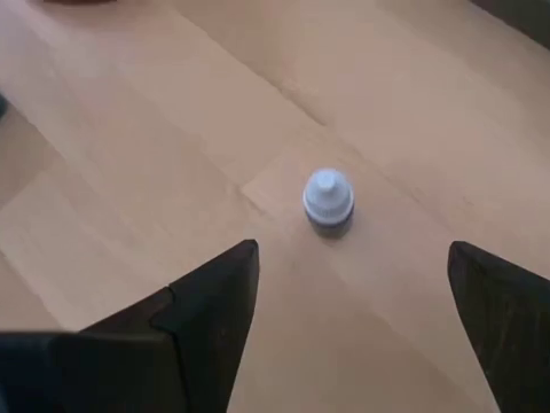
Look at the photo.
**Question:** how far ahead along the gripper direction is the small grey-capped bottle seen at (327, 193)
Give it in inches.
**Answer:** 0.9

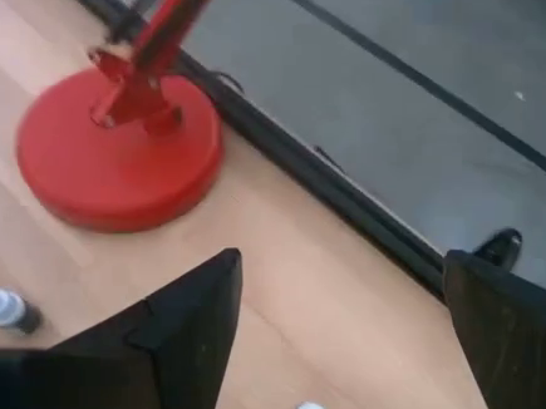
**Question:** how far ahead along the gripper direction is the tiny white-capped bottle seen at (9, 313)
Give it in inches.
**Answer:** 3.8

